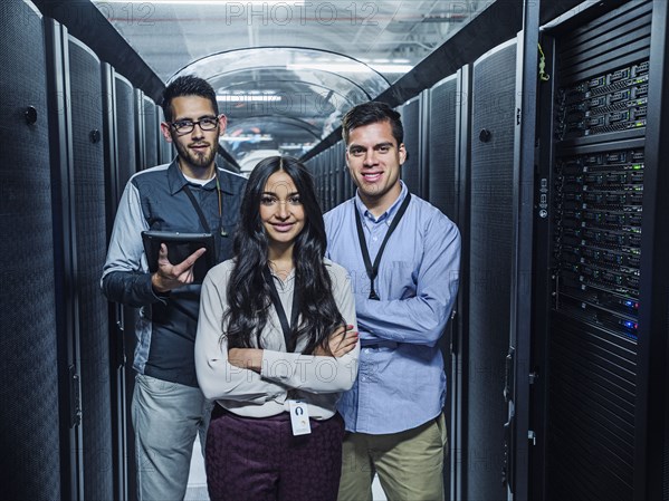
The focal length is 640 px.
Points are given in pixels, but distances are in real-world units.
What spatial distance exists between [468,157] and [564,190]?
2.11 feet

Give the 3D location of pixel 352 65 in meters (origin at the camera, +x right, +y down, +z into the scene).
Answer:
(0.10, -1.06, 3.68)

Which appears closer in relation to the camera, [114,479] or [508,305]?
[508,305]

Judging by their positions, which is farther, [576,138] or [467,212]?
[467,212]

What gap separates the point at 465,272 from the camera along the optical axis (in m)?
3.00

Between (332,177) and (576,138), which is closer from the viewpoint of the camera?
(576,138)

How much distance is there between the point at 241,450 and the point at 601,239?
1294 millimetres

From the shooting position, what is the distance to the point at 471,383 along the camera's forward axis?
299 centimetres

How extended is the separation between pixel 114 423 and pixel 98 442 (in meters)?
0.22

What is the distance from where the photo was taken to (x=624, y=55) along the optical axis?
1867 mm

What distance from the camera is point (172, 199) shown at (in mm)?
2325

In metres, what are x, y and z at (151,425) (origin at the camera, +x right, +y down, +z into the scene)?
(-0.69, 0.66, 2.42)

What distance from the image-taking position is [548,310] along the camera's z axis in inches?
93.3

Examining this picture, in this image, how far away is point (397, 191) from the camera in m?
2.41

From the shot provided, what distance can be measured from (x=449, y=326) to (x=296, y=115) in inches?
130

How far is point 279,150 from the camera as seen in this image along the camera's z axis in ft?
31.1

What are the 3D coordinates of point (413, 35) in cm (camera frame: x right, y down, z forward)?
(43, -117, 350)

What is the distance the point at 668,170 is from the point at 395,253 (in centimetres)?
95

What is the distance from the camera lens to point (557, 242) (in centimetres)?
231

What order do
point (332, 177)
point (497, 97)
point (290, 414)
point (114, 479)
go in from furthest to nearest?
point (332, 177) > point (114, 479) > point (497, 97) > point (290, 414)

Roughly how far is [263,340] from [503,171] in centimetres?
111

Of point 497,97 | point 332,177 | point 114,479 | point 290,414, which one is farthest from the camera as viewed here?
point 332,177

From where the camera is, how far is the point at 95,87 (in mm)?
2608
